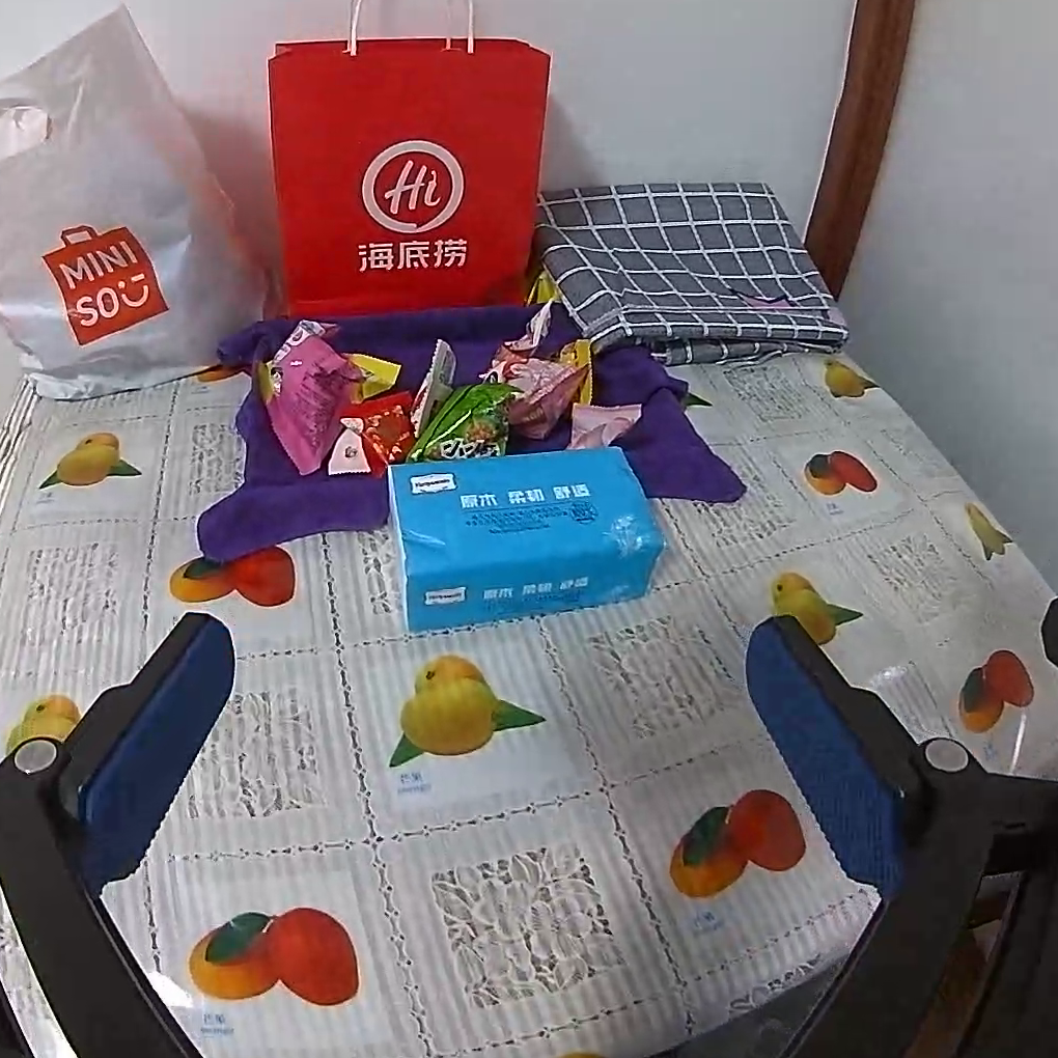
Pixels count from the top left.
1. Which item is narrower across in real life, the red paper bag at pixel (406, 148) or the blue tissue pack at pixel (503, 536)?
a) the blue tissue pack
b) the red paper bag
a
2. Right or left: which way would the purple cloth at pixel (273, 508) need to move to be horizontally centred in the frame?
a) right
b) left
a
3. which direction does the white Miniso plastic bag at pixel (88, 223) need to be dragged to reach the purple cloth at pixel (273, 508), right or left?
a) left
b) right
b
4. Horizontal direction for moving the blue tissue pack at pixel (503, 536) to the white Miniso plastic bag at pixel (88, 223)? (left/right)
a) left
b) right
a
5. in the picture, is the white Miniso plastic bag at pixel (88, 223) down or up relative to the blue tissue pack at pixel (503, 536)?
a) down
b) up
b
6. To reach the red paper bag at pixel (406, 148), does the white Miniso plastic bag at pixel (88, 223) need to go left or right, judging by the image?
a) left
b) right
b
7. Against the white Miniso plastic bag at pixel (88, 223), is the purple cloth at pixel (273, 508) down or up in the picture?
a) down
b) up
a
